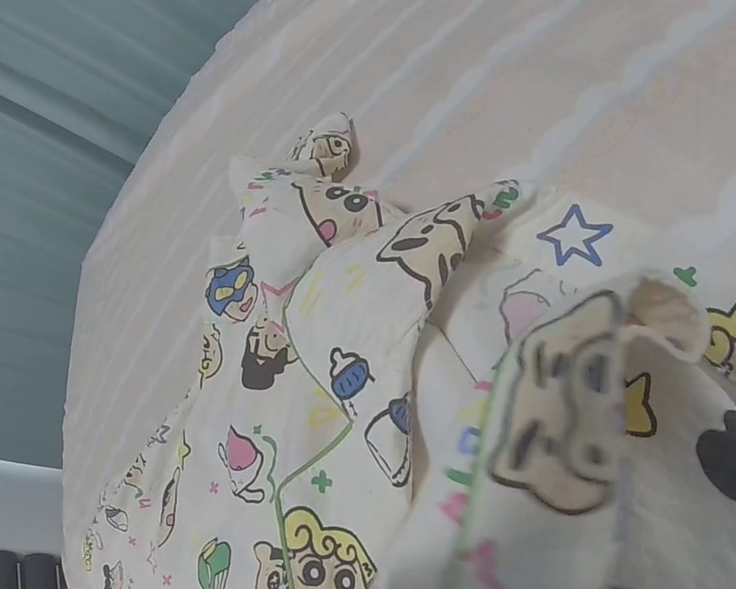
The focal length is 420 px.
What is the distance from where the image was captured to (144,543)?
0.281 m

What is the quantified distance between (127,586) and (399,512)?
1.118ft

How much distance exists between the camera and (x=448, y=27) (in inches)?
10.66

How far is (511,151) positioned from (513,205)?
4.4 cm

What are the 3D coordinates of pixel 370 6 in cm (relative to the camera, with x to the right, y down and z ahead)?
(-1.0, -28.5, 39.3)

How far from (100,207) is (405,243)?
1623 millimetres

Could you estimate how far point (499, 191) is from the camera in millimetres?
146

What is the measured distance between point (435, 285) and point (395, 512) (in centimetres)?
7.7

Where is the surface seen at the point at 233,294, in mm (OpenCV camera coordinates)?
(-86, -1, 274)

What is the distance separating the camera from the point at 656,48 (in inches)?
5.88

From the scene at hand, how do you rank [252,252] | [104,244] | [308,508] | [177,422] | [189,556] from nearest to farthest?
[308,508], [252,252], [189,556], [177,422], [104,244]

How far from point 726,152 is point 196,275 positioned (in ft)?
1.301

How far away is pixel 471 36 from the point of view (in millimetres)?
246

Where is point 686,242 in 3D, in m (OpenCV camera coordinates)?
(0.099, -0.021, 0.111)

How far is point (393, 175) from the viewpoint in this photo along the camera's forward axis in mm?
233

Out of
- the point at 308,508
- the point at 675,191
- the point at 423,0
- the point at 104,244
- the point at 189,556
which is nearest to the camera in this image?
the point at 675,191

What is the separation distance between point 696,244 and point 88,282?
1.173m

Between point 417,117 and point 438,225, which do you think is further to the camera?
point 417,117

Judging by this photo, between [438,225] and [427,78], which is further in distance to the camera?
[427,78]

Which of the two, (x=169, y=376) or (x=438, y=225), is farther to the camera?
(x=169, y=376)

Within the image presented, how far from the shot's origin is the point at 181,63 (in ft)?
4.114

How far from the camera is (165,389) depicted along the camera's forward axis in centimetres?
35.3

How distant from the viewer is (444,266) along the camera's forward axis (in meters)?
0.134
